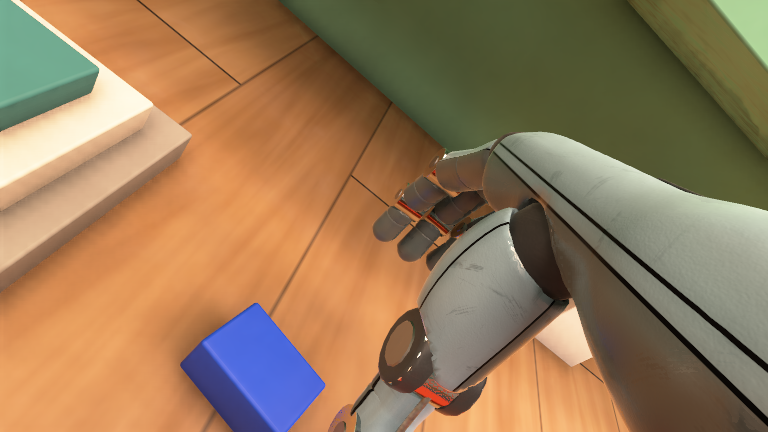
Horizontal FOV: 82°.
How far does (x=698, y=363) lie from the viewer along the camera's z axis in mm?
55

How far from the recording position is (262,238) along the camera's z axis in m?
0.312

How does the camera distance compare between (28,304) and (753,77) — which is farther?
(753,77)

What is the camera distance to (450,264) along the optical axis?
113 millimetres

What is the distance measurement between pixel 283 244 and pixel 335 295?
2.09 inches

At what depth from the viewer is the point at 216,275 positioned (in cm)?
27.1

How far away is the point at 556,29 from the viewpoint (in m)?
0.519

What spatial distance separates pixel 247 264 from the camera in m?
0.291

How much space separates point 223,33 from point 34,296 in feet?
1.046

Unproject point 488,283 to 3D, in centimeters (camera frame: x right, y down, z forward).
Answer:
(2.5, 1.6, 10.4)

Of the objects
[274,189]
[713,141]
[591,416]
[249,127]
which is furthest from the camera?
[713,141]

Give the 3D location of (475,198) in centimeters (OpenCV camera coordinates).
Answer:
(4.6, -0.9, 22.4)

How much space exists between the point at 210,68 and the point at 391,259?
9.15 inches

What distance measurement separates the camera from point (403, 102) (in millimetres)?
605

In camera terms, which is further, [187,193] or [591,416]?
[591,416]

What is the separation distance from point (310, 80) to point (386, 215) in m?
0.308

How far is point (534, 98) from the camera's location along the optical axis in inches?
22.31

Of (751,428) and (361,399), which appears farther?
(361,399)

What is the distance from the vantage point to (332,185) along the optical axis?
403 millimetres

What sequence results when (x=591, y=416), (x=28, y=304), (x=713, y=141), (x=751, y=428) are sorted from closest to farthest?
(x=751, y=428) < (x=28, y=304) < (x=591, y=416) < (x=713, y=141)

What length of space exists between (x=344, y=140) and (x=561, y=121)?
29.7cm

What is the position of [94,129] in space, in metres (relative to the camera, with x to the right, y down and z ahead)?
(-0.144, -0.043, 0.220)

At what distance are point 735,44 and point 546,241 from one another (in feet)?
0.696
